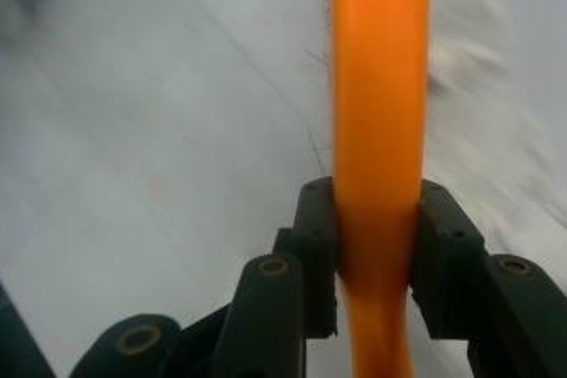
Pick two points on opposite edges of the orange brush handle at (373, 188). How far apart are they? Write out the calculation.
Actual size ≈ 2.2 cm
Opposite edges: (332, 188), (420, 188)
Apparent size = 420 - 332 = 88 px
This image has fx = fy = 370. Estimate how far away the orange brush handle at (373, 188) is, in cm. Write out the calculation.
Distance = focal length · actual size / apparent size = 370 · 2.2 / 88 = 9.3 cm
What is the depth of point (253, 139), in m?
0.176
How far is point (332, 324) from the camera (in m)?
0.080
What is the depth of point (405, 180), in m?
0.088
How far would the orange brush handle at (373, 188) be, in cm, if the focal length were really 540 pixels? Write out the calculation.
Distance = focal length · actual size / apparent size = 540 · 2.2 / 88 = 13.5 cm
